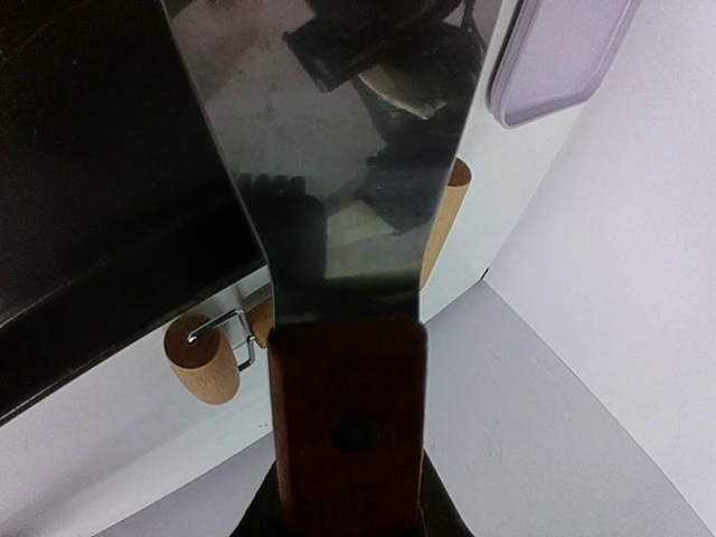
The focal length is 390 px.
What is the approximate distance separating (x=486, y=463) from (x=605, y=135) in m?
0.458

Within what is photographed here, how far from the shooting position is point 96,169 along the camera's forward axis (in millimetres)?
88

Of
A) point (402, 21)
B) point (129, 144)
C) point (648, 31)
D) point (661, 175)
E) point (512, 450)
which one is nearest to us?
point (402, 21)

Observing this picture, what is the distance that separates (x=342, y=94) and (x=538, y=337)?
0.670 metres

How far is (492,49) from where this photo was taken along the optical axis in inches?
6.59

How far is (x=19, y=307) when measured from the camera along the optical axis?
93mm

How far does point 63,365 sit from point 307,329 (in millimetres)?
98

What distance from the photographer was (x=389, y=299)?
0.217ft

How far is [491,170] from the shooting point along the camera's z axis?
293mm

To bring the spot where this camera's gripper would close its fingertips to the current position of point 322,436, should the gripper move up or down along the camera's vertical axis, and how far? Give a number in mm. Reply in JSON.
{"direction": "up", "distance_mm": 25}

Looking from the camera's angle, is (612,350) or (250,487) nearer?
(250,487)

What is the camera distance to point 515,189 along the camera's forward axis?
385mm

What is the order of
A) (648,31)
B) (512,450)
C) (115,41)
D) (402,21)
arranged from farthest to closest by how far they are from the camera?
1. (512,450)
2. (648,31)
3. (115,41)
4. (402,21)

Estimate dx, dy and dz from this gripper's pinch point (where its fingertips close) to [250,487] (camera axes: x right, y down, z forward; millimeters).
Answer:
(-120, 212, 311)

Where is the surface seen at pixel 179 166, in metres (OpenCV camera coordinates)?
(-0.052, -0.032, 0.108)

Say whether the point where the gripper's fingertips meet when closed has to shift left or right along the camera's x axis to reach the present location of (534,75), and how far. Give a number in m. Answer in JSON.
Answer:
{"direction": "right", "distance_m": 0.124}

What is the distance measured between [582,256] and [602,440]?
32.2 cm

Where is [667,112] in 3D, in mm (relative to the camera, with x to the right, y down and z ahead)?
(343, -169, 293)

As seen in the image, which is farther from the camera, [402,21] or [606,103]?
[606,103]

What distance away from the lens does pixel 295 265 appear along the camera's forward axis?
0.203 ft

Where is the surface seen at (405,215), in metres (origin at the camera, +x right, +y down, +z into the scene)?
(0.009, -0.009, 0.061)

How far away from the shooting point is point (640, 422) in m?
0.483

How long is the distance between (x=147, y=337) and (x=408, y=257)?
138 mm

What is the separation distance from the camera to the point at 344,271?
0.063 meters

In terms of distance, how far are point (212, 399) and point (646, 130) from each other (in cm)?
48.0

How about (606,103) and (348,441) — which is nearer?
(348,441)

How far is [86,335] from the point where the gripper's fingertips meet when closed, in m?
0.093
